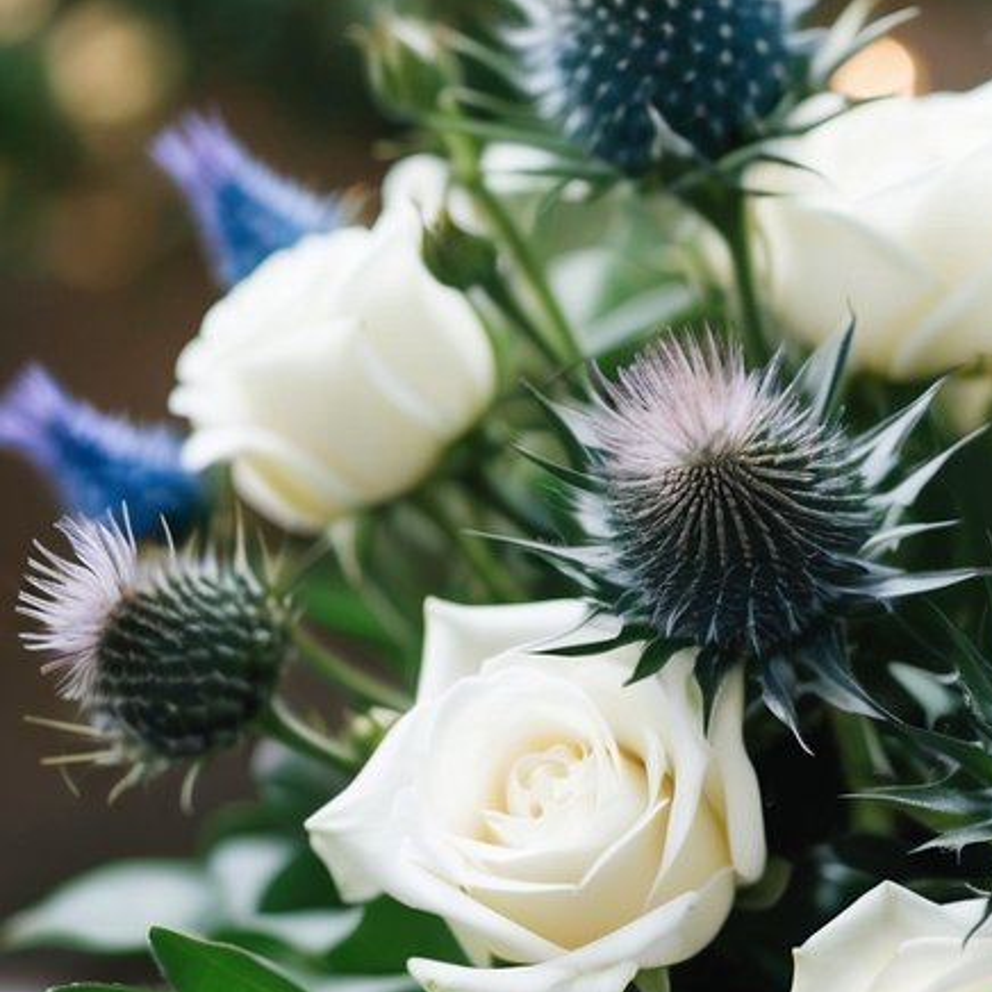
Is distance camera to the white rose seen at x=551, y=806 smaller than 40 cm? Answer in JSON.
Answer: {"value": false}
